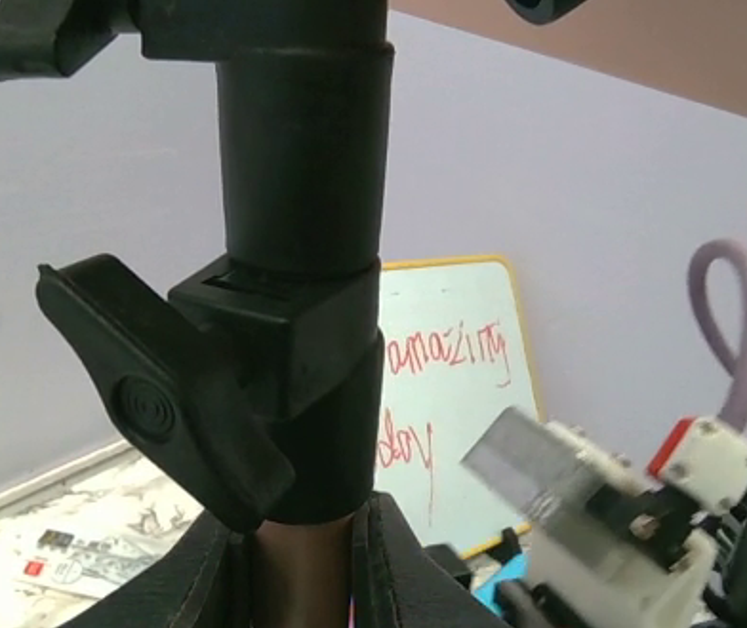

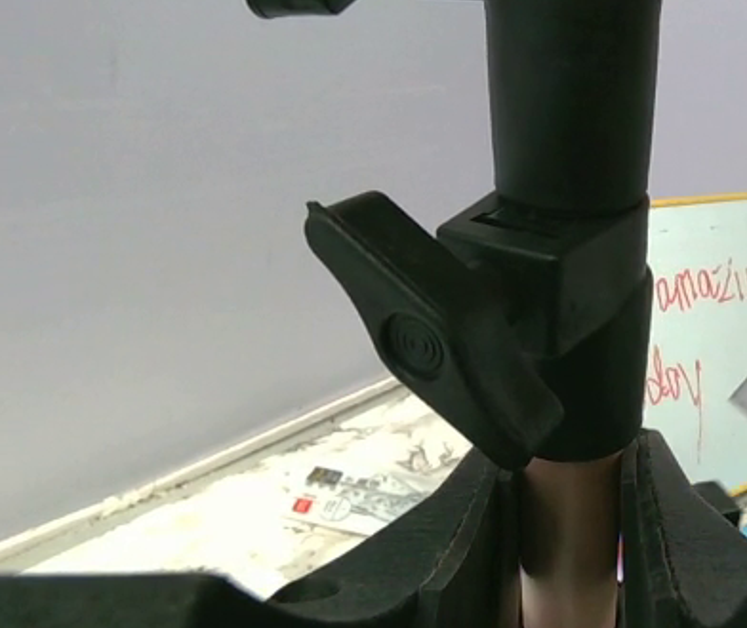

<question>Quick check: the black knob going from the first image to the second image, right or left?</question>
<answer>right</answer>
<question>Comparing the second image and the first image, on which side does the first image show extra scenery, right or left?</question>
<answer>right</answer>
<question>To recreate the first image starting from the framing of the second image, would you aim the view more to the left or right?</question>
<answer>right</answer>
